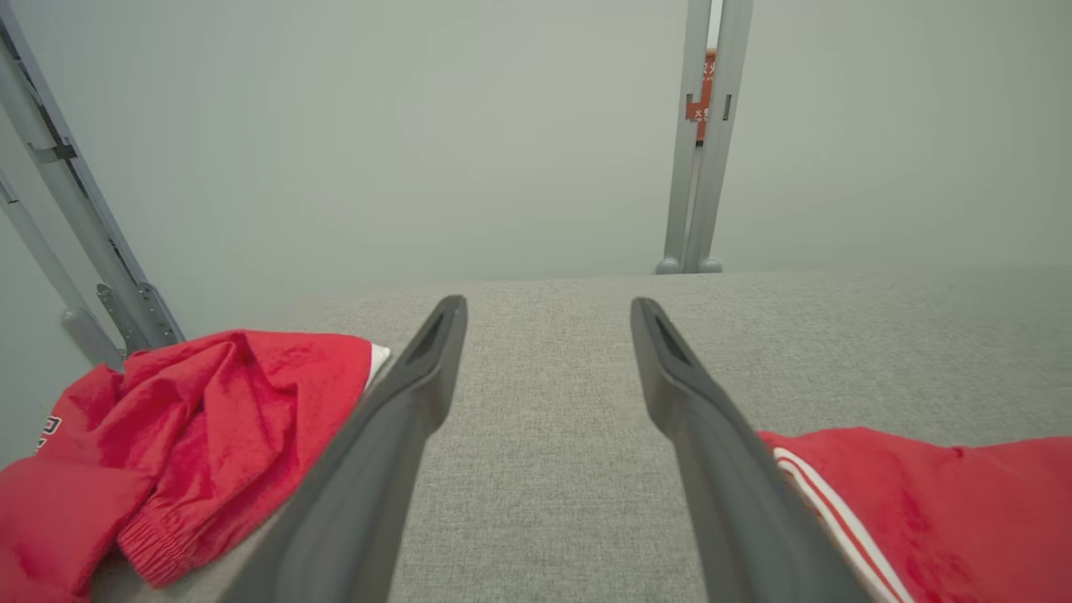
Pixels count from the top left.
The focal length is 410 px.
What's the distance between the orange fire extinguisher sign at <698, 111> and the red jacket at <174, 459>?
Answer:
about 67.0 centimeters
